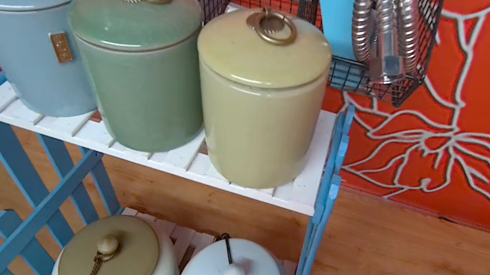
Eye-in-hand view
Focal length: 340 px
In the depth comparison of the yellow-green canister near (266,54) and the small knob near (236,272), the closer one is the yellow-green canister.
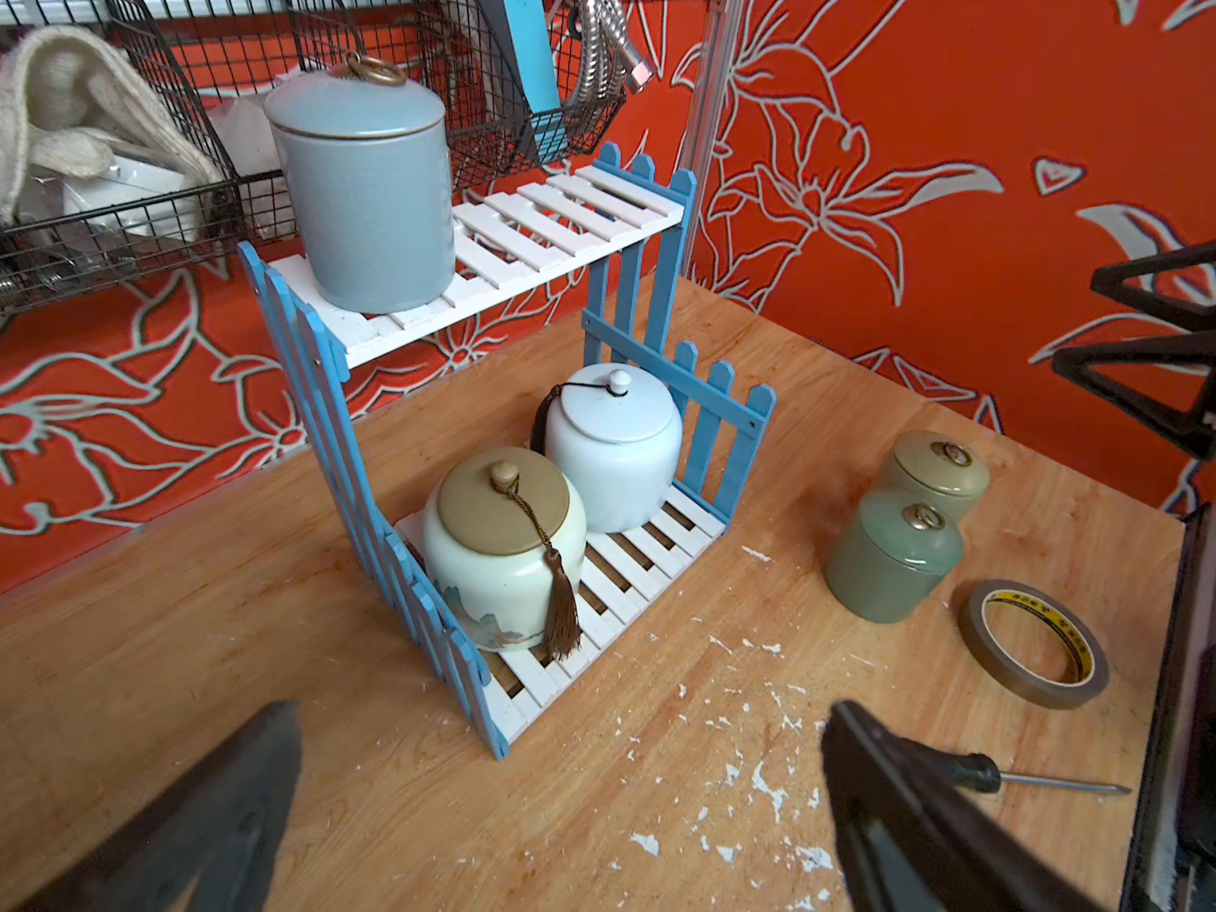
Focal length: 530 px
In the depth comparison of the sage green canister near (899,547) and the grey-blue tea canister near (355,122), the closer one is the grey-blue tea canister.
